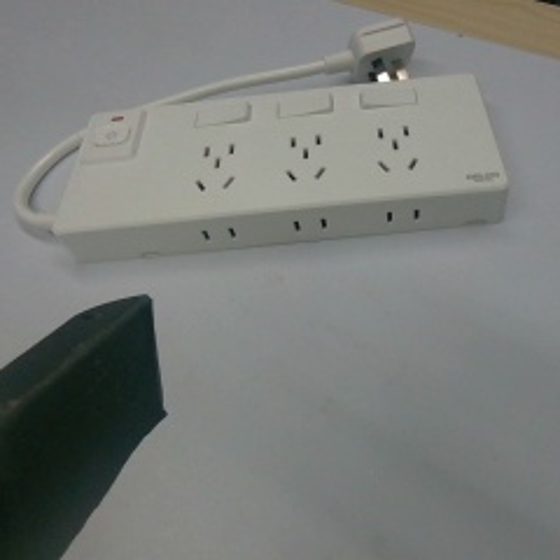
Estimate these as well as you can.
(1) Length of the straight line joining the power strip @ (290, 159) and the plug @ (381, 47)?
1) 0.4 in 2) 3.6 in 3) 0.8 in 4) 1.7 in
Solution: 2
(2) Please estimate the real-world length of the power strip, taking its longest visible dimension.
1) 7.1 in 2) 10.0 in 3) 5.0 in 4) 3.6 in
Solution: 2
